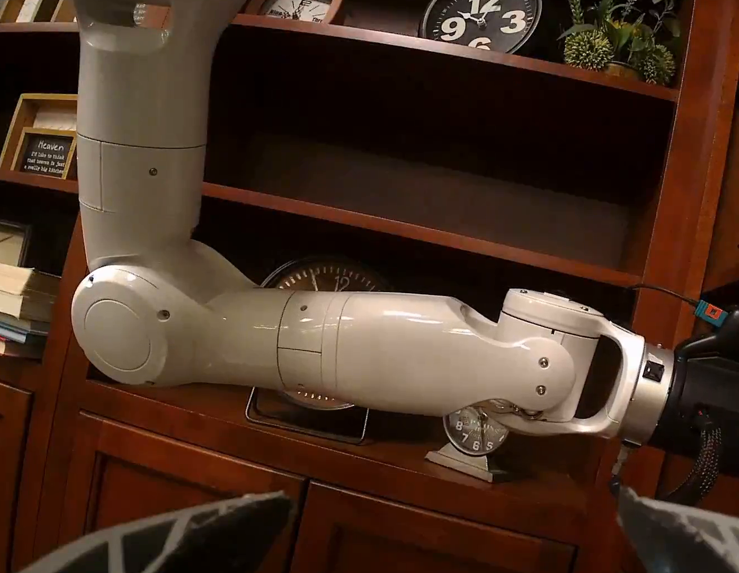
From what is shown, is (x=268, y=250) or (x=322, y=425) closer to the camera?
(x=322, y=425)

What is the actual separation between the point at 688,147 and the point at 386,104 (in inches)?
19.60

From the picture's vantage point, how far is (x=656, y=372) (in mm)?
338

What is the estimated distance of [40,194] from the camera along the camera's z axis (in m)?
0.986

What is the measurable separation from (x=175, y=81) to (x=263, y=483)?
1.608 ft

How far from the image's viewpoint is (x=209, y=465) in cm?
70.2

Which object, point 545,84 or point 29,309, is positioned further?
point 29,309

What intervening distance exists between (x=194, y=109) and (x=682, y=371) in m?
0.381

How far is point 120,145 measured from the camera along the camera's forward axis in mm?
382

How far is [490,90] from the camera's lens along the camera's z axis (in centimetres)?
79.1

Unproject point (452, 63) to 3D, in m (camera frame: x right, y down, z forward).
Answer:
(0.110, -0.312, 0.759)

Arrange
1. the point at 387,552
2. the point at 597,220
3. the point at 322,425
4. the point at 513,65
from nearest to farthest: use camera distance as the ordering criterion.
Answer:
1. the point at 387,552
2. the point at 513,65
3. the point at 322,425
4. the point at 597,220

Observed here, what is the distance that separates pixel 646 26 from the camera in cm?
76.4

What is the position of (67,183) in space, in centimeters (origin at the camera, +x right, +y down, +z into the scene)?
(-49.7, -17.4, 91.3)

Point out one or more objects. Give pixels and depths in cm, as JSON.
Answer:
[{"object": "potted plant", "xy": [622, 26], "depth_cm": 76.8}, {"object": "black-faced clock", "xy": [480, 10], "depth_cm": 88.4}]

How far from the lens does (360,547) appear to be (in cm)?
64.0

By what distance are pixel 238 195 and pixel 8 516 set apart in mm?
593

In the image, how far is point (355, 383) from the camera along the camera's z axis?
0.381 m
